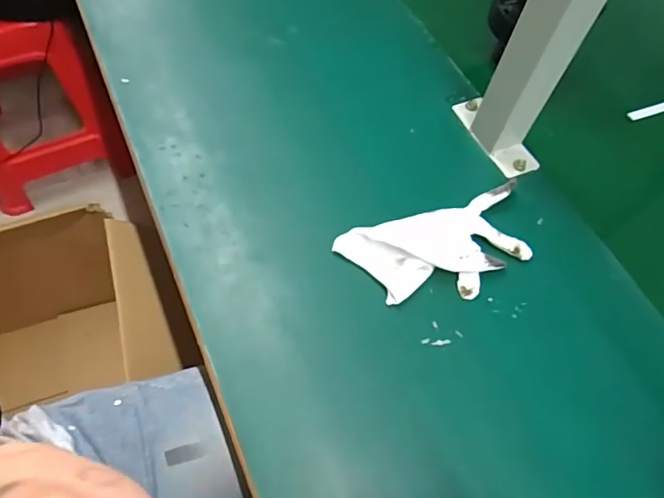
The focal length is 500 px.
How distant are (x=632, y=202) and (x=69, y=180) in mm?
1278

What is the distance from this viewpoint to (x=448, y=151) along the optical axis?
1.556 feet

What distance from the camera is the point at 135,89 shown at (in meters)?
0.496

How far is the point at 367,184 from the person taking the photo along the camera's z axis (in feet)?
1.464

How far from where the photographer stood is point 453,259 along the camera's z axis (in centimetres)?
40.1

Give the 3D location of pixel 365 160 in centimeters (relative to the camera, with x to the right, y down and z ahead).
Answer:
(3.1, -8.3, 46.4)

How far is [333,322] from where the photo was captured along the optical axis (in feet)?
1.268

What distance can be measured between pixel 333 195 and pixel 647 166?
648 millimetres

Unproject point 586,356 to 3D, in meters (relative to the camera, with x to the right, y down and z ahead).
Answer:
(0.195, 0.083, 0.380)

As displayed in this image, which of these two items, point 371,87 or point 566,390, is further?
point 371,87

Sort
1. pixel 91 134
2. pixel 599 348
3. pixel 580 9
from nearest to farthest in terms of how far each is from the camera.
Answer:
pixel 580 9 < pixel 599 348 < pixel 91 134

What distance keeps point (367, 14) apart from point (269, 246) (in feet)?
1.059

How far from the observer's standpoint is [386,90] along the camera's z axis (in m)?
0.508

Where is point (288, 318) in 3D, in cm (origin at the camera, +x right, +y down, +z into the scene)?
(-3.4, 5.4, 38.4)

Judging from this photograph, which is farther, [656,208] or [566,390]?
[656,208]

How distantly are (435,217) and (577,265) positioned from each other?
0.430ft

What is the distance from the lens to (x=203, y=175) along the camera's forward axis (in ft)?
1.464

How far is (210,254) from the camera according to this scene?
406 mm

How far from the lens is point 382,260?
1.327 ft

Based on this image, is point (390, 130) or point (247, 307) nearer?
point (247, 307)

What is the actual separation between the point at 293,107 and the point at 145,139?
0.145 metres

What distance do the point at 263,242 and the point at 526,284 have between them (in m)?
0.221

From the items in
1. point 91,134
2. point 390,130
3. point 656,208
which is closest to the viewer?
point 390,130
